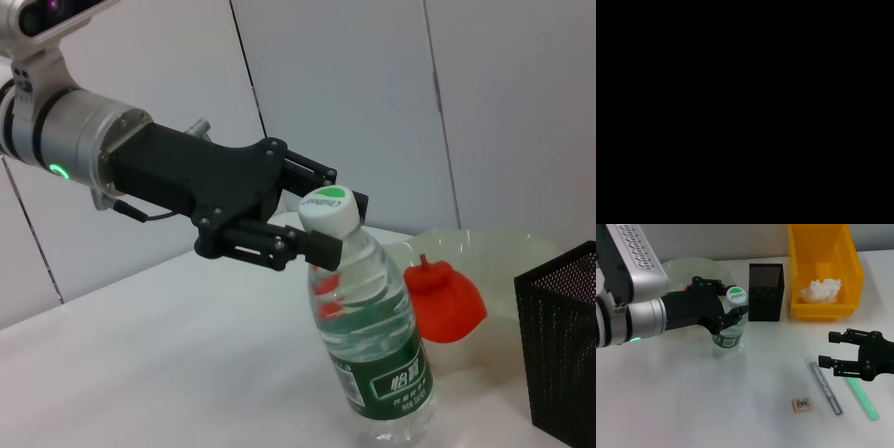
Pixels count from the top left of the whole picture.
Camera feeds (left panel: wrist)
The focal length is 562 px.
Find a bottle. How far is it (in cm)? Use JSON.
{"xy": [368, 350], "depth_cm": 36.3}
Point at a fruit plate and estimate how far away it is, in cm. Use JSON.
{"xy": [503, 246], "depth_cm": 56.6}
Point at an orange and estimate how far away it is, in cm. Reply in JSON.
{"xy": [446, 300], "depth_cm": 47.5}
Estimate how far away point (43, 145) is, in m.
0.349
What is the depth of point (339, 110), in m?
0.809
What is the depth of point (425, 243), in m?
0.610
